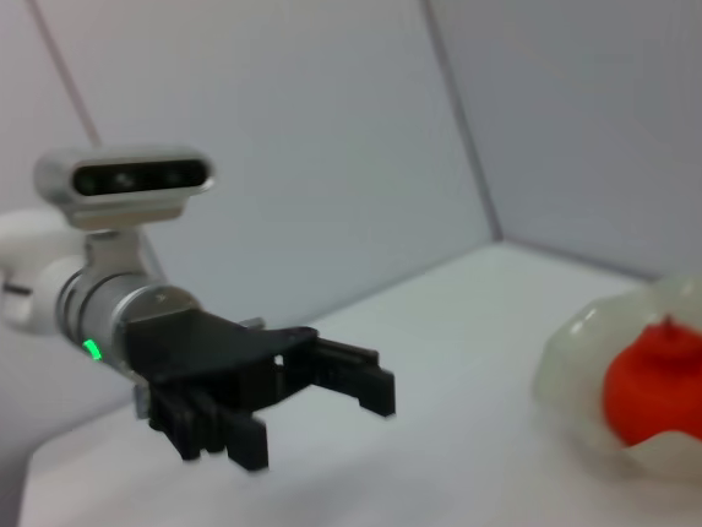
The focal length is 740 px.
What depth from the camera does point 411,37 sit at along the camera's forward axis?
852mm

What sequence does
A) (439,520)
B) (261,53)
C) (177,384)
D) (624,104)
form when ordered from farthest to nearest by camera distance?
(261,53) → (624,104) → (439,520) → (177,384)

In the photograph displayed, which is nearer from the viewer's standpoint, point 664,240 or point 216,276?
point 664,240

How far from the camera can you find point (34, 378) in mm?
796

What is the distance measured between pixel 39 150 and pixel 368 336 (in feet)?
1.259

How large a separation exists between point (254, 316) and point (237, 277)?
0.168 ft

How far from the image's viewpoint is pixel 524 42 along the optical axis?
2.343 ft

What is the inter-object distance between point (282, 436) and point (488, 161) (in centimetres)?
41.9

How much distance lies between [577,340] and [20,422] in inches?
23.24

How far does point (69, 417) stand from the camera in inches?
32.10

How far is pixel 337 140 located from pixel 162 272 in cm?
24.5

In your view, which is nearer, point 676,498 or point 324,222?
point 676,498

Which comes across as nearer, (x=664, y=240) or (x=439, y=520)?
(x=439, y=520)

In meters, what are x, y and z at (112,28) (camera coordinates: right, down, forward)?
(-0.239, -0.235, 0.748)

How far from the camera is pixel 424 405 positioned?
61.3cm

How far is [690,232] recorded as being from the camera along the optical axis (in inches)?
24.46

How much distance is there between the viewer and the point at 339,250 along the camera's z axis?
0.874m

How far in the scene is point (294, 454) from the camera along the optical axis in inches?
23.98

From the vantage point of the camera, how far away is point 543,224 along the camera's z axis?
0.825 m

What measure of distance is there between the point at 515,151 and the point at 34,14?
50.7cm

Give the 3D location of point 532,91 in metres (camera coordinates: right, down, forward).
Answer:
(0.180, -0.171, 0.735)

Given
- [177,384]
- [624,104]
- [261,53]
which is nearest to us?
[177,384]

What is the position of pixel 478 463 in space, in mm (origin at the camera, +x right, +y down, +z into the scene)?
(88, 138, 515)
